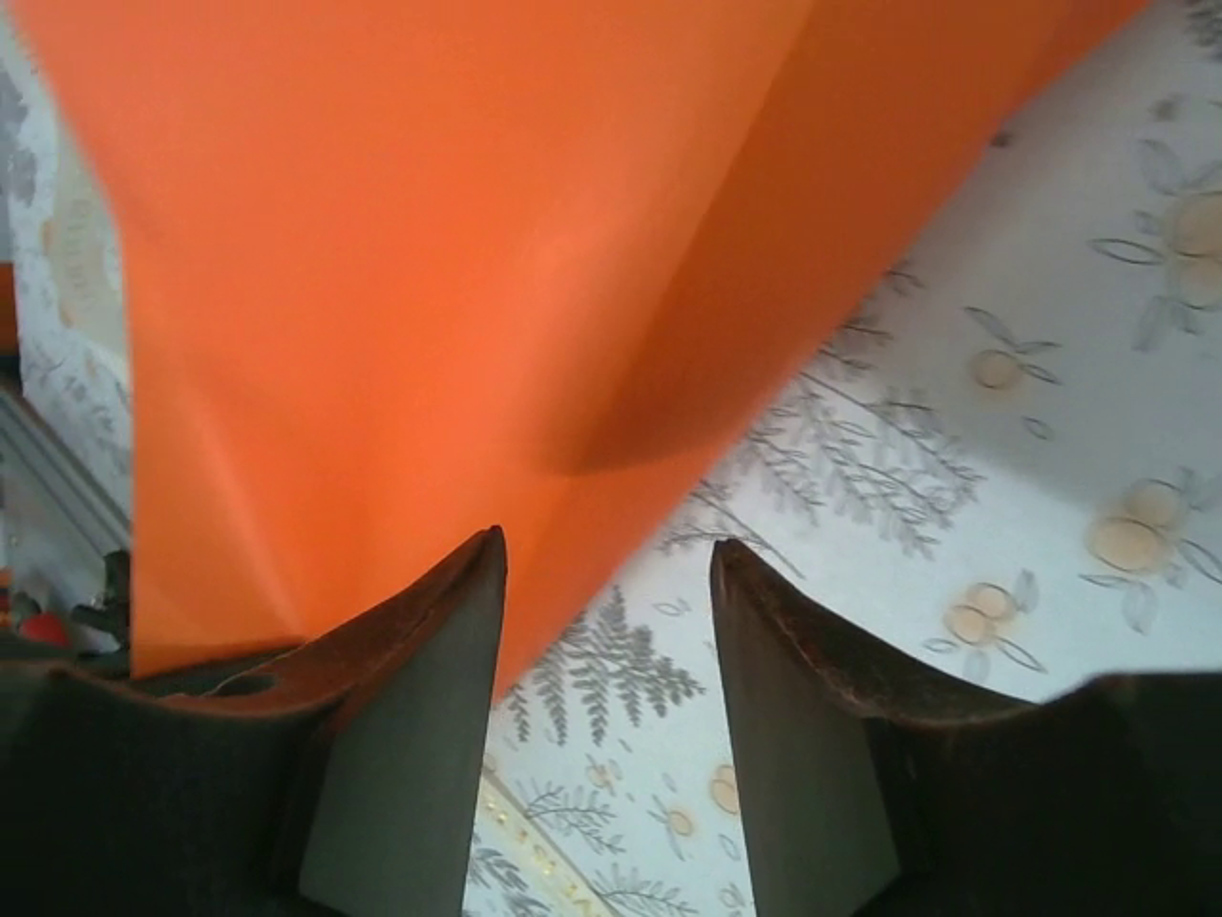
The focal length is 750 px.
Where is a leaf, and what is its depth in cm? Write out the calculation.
Position in the image: (1159, 163)
Endpoints: (1147, 139), (1175, 196)
Size in pixels = √((1175 - 1147)² + (196 - 139)²) = 64 px
True size ≈ 1.1 cm
Depth = focal length · true size / size in pixels = 750 · 1.1 / 64 = 12.9 cm
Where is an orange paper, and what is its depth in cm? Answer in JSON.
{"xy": [478, 262], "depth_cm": 20.6}
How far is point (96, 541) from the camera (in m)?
0.507
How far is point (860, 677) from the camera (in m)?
0.079
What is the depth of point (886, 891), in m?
0.061
